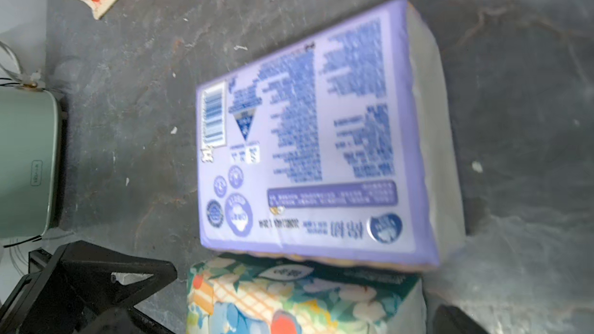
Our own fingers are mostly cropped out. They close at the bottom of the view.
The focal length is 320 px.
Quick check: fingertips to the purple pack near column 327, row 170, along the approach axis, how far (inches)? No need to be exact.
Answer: 2
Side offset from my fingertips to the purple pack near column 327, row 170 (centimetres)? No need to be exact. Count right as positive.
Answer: 2
